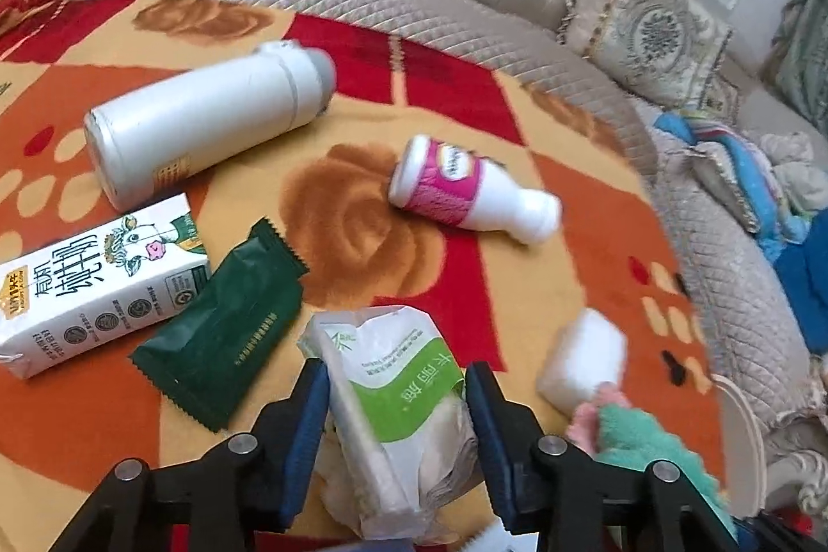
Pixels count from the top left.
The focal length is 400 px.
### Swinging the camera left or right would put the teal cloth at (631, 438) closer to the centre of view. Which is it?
Right

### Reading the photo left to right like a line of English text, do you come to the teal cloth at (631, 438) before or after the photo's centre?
After

